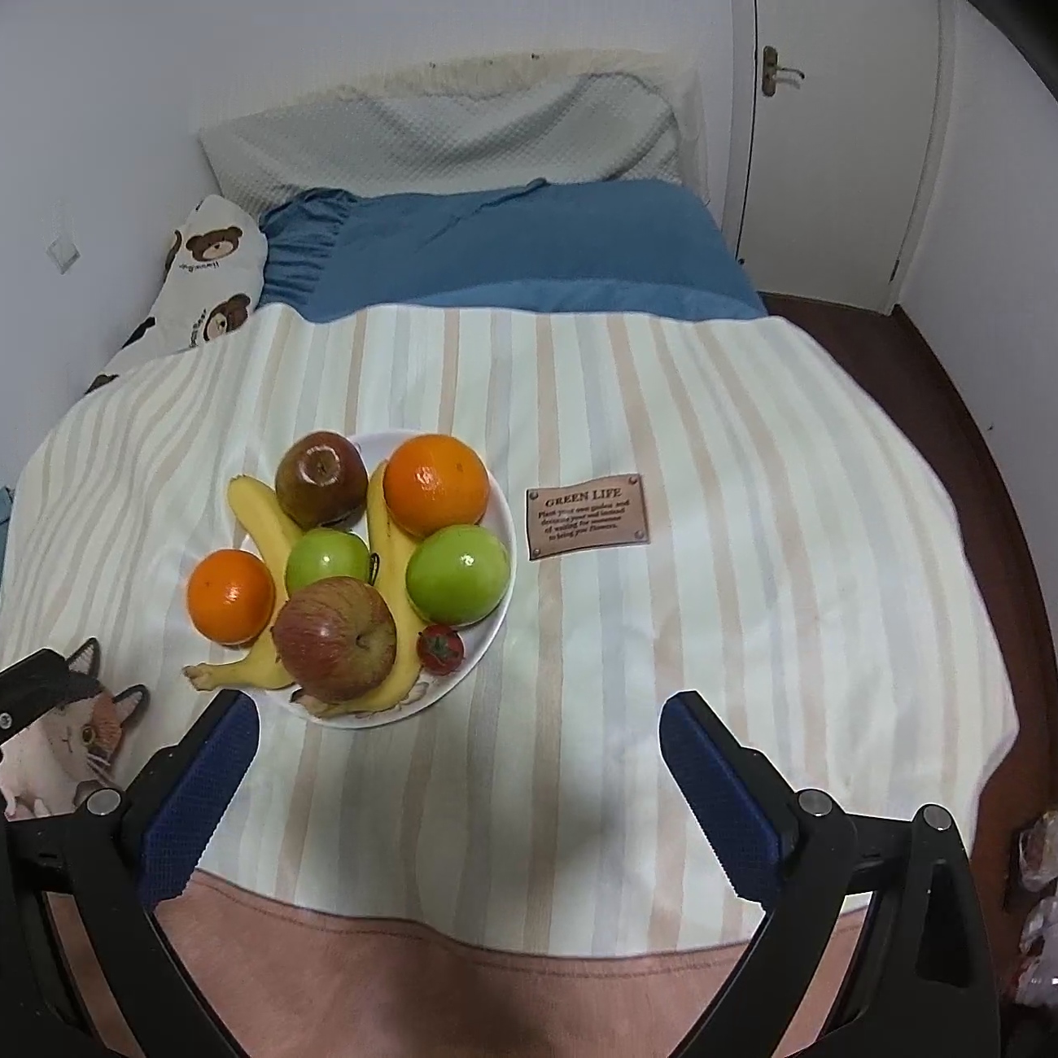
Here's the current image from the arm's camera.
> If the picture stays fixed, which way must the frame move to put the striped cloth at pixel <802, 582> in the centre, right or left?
right
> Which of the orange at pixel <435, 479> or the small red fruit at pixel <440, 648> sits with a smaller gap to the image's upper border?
the orange
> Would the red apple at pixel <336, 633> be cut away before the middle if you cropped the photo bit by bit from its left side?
yes
